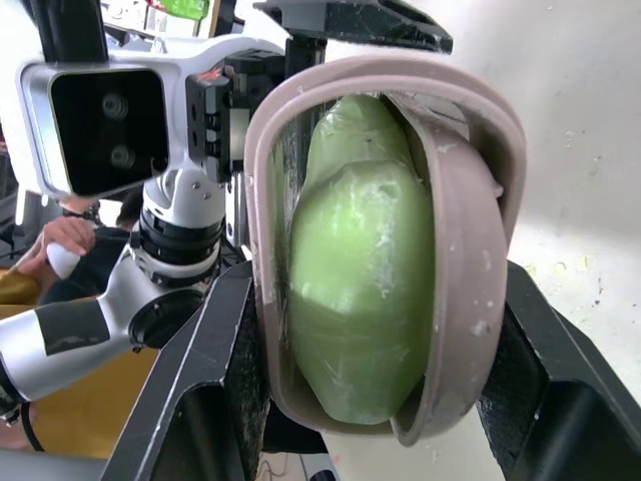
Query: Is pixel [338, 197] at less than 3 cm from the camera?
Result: no
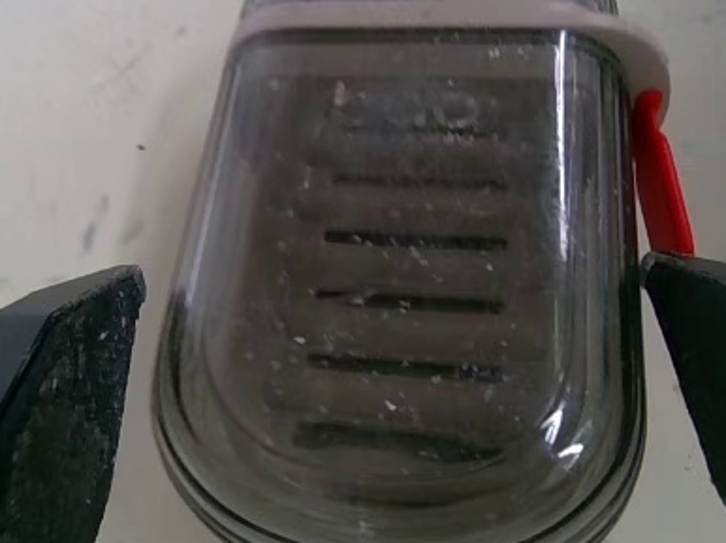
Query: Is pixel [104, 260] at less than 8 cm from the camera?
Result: no
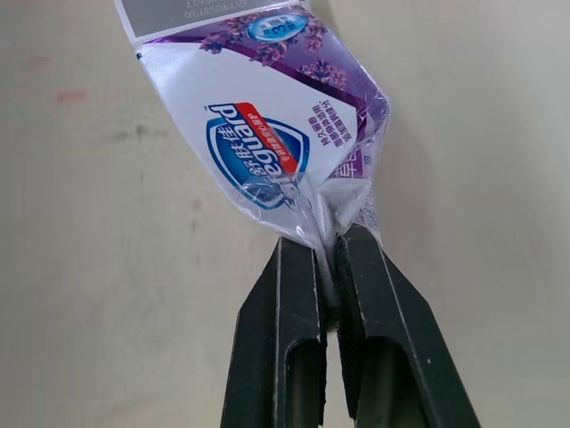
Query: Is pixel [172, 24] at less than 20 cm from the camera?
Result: yes
